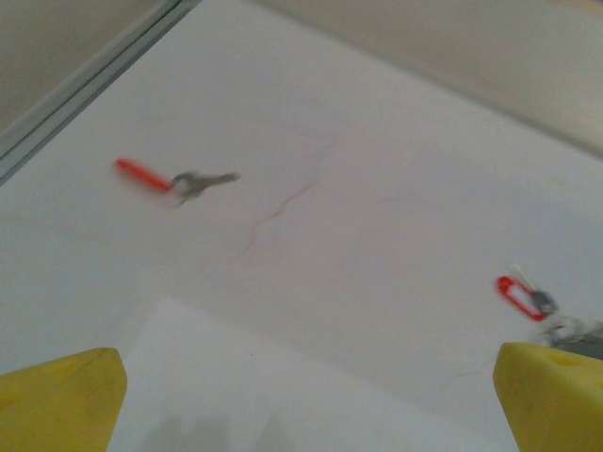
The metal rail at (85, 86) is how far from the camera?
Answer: Roughly 13.1 inches
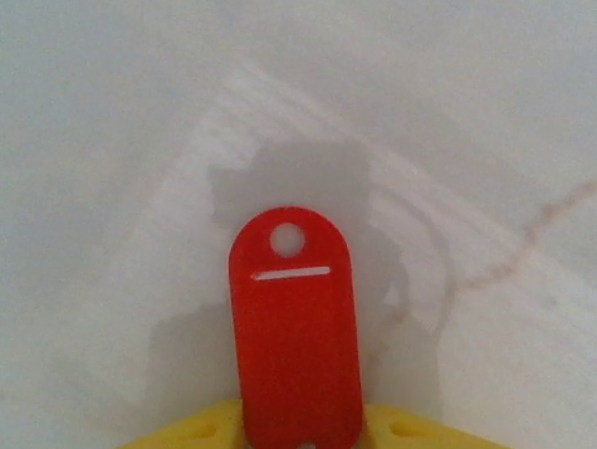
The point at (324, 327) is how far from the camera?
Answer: Roughly 3.2 inches
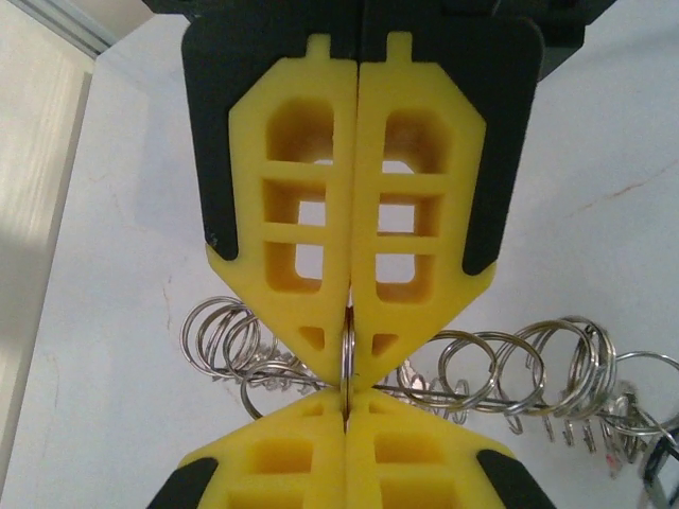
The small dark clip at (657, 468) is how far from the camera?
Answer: Roughly 7.1 inches
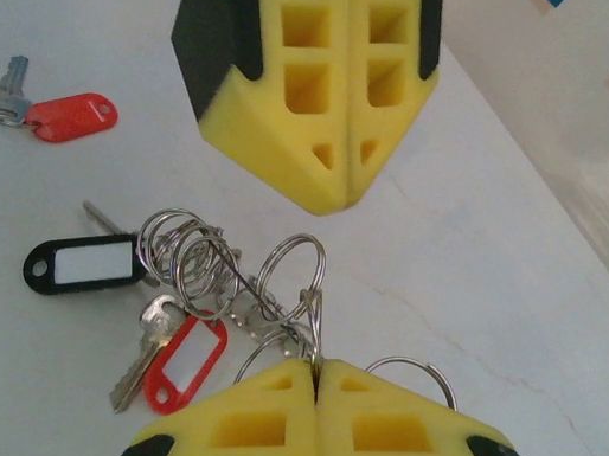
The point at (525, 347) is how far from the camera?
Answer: Roughly 13.1 inches
